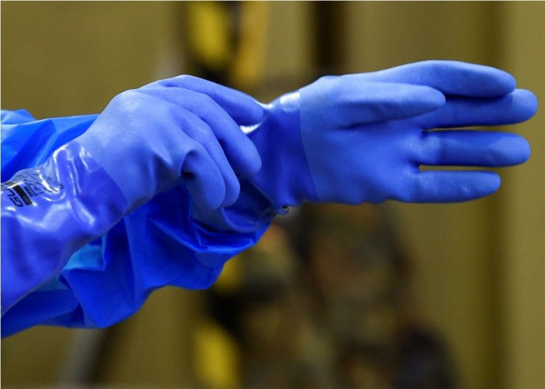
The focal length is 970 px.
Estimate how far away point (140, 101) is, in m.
0.73
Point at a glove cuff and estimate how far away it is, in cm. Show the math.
Location: (283, 155)
Opposite edges: (278, 98), (284, 212)
Size in the image = sqrt((284 - 278)^2 + (212 - 98)^2) = 114 px
True size: about 9.5 cm
Depth = focal length * true size / size in the image = 970 * 9.5 / 114 = 80.8 cm
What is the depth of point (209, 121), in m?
0.75
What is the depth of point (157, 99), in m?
0.73
